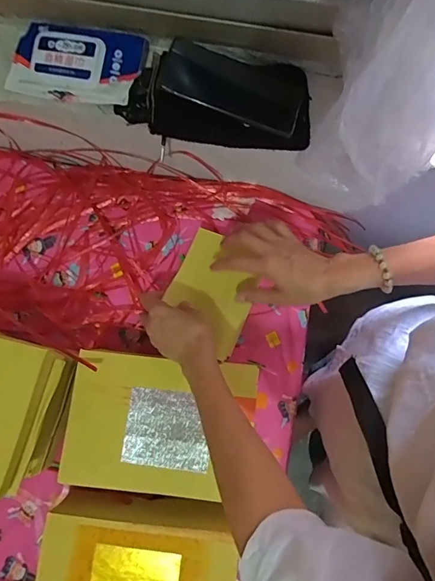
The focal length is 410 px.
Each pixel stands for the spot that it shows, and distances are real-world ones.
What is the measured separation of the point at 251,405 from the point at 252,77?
1.420ft

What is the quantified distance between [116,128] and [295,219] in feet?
0.94

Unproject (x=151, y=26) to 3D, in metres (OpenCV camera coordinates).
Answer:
(-0.081, -0.325, 0.507)

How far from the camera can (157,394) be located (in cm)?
51.1

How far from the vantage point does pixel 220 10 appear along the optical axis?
0.47 meters

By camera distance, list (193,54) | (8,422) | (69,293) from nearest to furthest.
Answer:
1. (8,422)
2. (193,54)
3. (69,293)

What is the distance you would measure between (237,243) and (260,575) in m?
0.35

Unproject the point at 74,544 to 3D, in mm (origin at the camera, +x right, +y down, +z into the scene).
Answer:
(-168, 297, 478)

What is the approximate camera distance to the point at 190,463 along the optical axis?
0.49 meters

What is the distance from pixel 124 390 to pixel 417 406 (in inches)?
13.10

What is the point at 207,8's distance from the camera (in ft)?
1.55

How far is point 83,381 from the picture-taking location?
500 mm

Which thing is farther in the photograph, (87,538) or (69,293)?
(69,293)

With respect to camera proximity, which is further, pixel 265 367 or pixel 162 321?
pixel 265 367

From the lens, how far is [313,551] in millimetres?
267

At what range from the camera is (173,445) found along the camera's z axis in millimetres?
500

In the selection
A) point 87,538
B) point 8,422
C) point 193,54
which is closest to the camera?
point 8,422

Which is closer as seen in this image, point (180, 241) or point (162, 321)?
point (162, 321)

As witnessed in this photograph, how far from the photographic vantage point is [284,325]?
0.60m

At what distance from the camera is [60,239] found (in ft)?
2.10

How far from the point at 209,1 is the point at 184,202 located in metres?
0.26

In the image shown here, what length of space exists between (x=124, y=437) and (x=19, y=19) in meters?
0.55

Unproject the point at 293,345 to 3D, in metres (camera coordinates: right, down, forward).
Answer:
(0.112, 0.081, 0.599)
